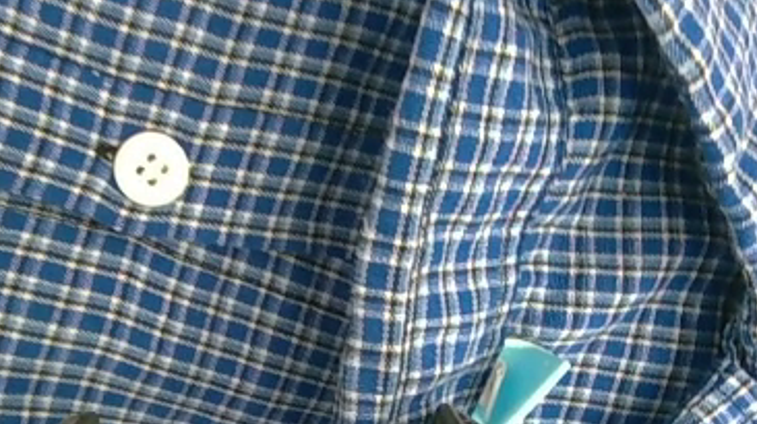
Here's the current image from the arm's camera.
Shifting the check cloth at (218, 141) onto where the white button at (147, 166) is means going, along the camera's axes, 1.2 centimetres left, 0.4 centimetres down and 0.0 centimetres back.
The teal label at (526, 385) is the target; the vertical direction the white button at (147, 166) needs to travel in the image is down.
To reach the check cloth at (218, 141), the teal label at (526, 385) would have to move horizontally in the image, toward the left.
